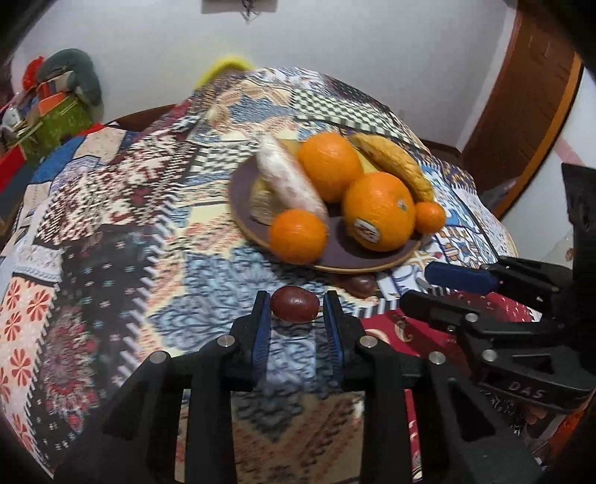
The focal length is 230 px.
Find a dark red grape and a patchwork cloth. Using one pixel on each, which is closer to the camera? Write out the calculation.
Dark red grape: at (294, 303), depth ≈ 11.4 cm
Patchwork cloth: at (111, 223), depth ≈ 15.0 cm
Depths: 11.4 < 15.0
Closer: dark red grape
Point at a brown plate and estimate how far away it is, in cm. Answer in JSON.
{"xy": [337, 265], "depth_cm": 15.6}
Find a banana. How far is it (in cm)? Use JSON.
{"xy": [393, 164], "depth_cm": 19.3}
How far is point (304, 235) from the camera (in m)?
0.134
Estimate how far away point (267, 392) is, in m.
0.105
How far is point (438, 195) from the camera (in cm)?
26.2
